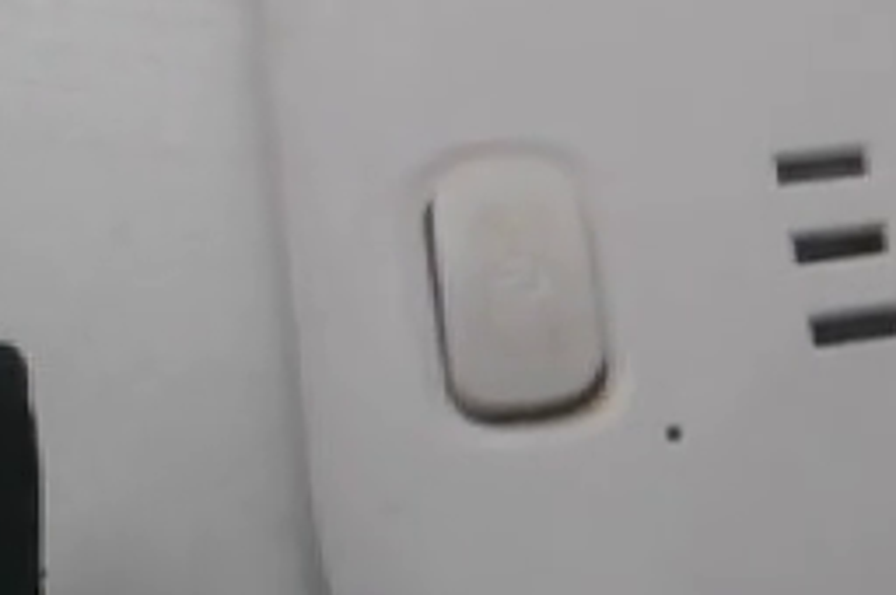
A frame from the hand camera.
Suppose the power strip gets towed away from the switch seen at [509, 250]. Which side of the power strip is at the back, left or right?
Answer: Left
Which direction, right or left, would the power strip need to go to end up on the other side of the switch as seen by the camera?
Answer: Left
